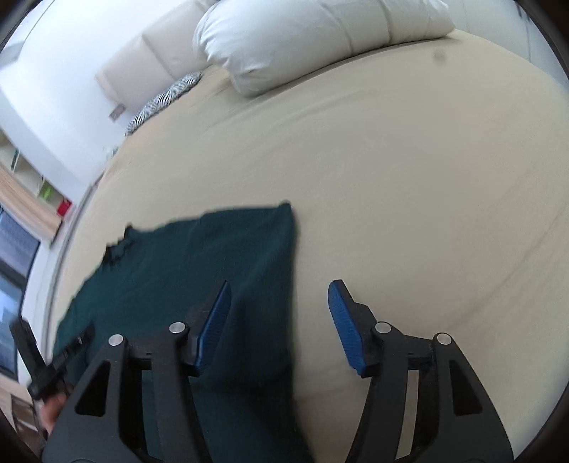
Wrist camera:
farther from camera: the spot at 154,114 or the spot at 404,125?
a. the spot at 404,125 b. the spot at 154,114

b

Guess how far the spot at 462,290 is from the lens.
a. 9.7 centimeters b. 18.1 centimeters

a

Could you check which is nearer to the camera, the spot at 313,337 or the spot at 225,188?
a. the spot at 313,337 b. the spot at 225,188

a

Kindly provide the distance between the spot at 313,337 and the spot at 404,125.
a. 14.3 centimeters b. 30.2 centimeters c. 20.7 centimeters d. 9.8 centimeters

c

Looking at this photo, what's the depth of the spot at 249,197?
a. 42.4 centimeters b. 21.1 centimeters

b

